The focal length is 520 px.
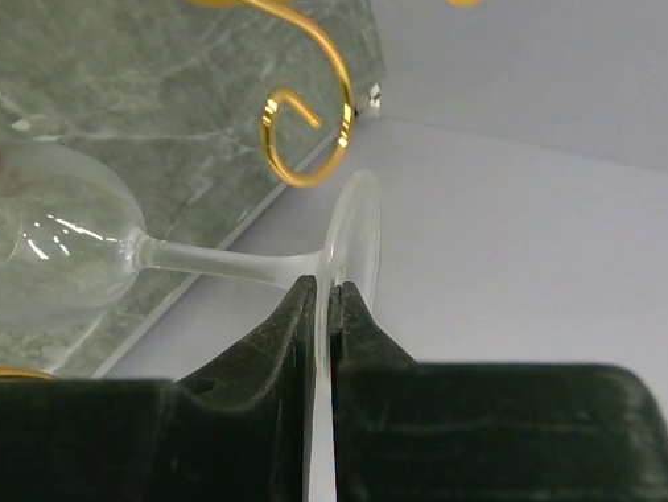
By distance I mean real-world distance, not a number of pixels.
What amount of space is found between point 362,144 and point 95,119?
33.7 cm

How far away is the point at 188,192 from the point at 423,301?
0.760 feet

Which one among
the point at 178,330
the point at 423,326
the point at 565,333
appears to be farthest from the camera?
the point at 178,330

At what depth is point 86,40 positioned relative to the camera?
0.359m

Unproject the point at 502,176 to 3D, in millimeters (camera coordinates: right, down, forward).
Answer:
(178, -79, 541)

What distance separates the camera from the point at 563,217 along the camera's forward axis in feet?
1.589

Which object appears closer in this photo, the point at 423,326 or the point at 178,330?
the point at 423,326

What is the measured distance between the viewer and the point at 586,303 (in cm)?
42.0

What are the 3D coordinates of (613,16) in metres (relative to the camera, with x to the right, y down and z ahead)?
(0.240, -0.202, 0.427)

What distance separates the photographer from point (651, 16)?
409 mm

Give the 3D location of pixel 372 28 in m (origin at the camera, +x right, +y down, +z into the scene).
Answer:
(0.046, -0.261, 0.595)

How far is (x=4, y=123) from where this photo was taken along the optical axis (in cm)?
33.6

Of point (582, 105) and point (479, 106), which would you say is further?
point (479, 106)

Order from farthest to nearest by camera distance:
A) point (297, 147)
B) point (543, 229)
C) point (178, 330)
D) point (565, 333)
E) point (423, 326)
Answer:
point (297, 147)
point (178, 330)
point (543, 229)
point (423, 326)
point (565, 333)

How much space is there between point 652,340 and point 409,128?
0.367 m

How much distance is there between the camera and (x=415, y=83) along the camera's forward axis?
24.06 inches

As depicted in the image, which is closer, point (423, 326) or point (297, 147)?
point (423, 326)

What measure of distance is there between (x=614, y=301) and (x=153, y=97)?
40.6 cm

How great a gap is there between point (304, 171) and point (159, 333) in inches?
9.13

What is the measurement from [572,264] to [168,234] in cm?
35.7

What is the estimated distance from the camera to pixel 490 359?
0.411 meters

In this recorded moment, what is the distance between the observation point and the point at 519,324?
0.423 m

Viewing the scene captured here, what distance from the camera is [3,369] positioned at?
0.380m
